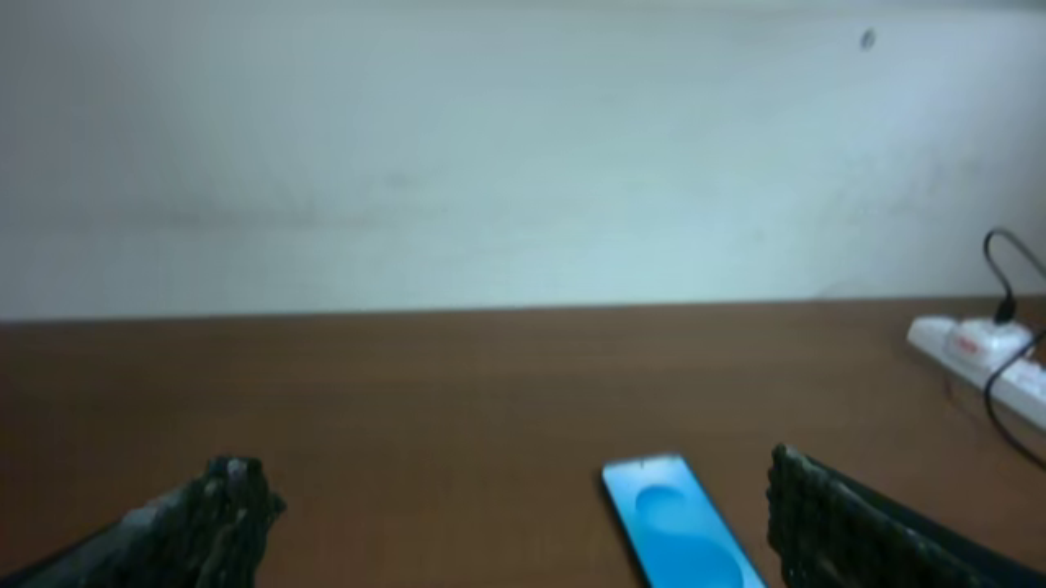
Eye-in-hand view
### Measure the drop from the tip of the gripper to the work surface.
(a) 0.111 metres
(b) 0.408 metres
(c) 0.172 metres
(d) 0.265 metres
d

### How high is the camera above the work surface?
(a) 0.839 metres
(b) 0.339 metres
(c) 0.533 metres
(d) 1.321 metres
b

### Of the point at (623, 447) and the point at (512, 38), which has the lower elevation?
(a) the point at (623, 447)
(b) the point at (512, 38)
a

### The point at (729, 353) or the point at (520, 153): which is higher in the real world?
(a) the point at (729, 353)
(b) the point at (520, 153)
b

